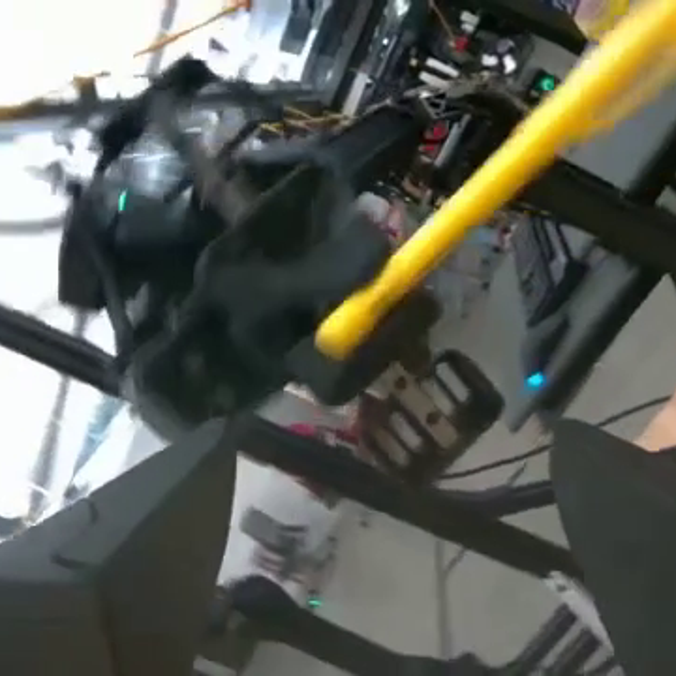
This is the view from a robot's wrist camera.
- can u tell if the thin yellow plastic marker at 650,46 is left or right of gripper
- Right
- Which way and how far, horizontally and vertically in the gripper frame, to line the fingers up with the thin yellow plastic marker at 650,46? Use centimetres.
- 7.3 centimeters to the right, then 7.3 centimeters up
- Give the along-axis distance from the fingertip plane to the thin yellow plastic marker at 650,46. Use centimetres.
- 8.2 centimeters
